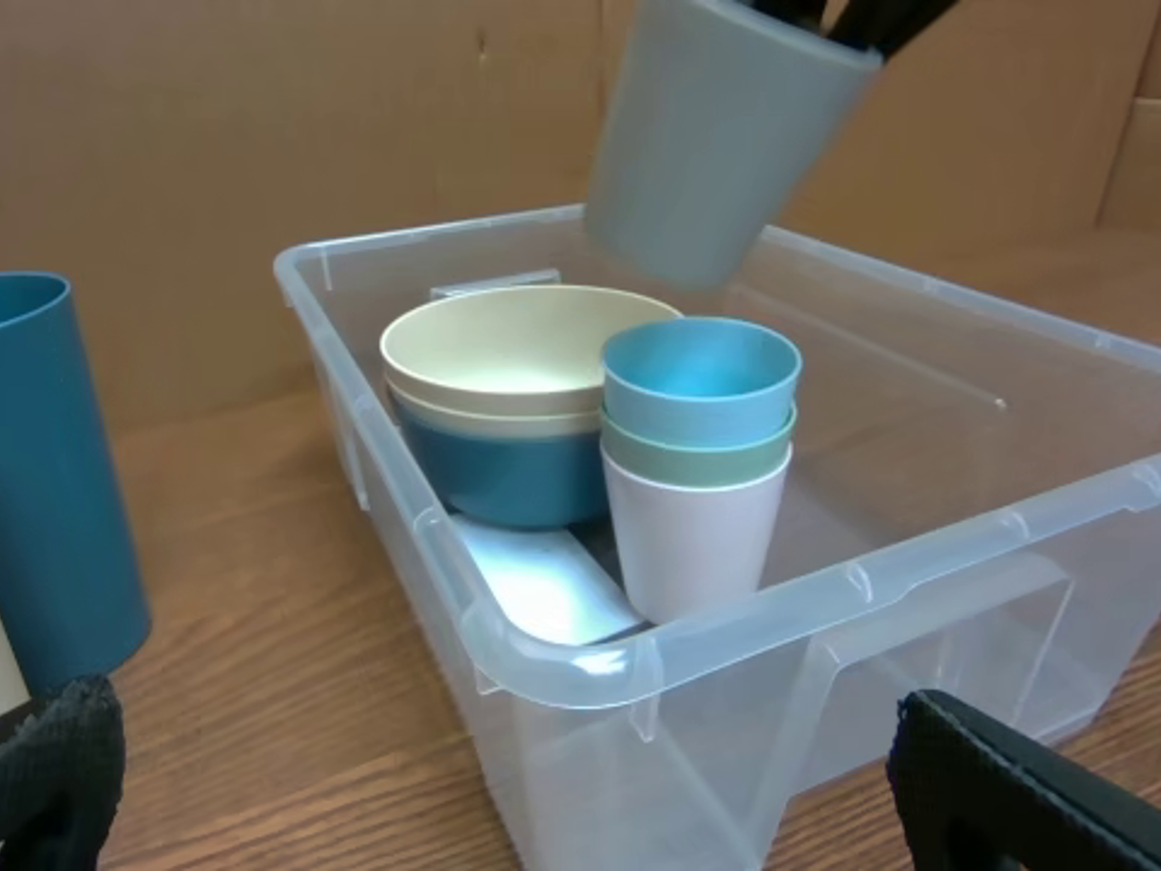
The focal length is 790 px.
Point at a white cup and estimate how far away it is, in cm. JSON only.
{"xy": [695, 533], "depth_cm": 30.6}
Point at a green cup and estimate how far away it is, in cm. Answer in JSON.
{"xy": [685, 468], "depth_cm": 29.2}
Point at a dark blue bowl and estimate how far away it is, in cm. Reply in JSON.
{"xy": [518, 482], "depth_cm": 38.3}
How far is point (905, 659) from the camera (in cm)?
22.8
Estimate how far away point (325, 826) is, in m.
0.280
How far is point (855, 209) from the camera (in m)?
0.771
